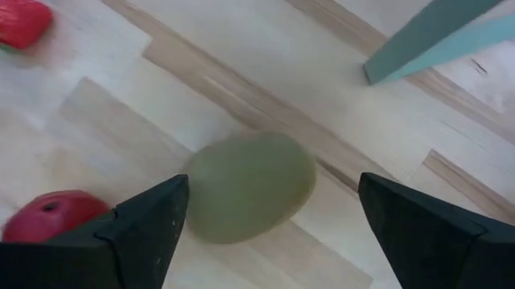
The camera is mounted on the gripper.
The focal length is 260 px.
**Lining up with the dark red apple — what's the left/right and up/down move for the gripper?**
About 4in left and 1in down.

**left or right of the jaws: the pale olive-brown kiwi**
Left, I think.

**I want to know how far the dark red apple is from the camera.**
Roughly 5in.

